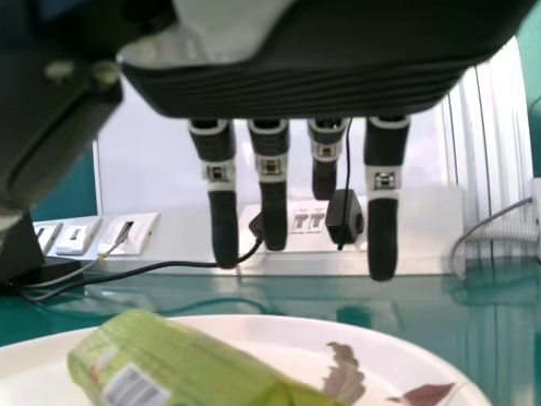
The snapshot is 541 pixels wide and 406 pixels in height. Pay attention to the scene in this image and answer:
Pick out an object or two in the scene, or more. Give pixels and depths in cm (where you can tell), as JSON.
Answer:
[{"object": "black adapter", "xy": [345, 218], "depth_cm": 44.2}, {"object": "socket panel", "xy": [299, 221], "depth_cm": 52.7}, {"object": "white label", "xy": [136, 395]}, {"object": "dark cable", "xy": [125, 275]}]

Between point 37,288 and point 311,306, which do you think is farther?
point 37,288

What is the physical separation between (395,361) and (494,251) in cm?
33.8

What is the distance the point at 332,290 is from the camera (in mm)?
407

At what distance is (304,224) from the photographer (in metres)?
0.519

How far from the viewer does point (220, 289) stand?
1.544ft

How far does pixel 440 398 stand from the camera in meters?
0.141

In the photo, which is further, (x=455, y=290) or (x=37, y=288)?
(x=37, y=288)

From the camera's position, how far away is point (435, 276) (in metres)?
0.409

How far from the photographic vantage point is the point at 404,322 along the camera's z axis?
0.937 ft

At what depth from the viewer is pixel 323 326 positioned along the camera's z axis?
22.9cm

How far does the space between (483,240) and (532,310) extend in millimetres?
188

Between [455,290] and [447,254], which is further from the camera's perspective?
[447,254]

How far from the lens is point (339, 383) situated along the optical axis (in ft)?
0.594

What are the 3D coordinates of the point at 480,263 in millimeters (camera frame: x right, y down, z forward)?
(239, 67, 429)

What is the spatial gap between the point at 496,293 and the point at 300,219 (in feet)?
0.870

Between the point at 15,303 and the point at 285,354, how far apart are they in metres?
0.441

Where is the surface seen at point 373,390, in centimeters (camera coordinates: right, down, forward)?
(4.6, 8.4, 16.9)
